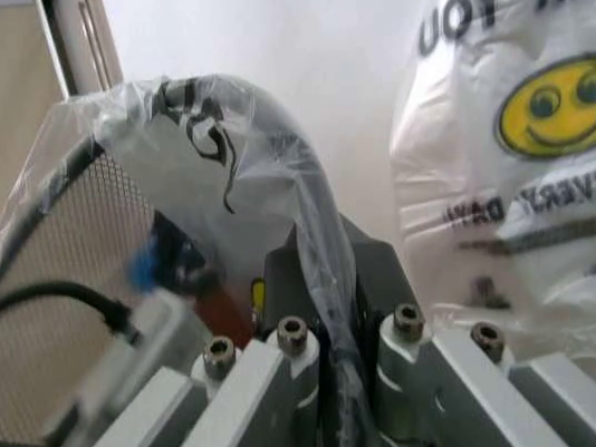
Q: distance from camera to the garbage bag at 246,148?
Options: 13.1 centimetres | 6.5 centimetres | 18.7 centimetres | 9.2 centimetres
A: 13.1 centimetres
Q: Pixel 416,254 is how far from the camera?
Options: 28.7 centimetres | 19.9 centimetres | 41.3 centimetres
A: 41.3 centimetres
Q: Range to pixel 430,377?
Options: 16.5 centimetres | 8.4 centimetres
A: 8.4 centimetres
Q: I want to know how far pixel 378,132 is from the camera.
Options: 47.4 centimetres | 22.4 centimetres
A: 47.4 centimetres
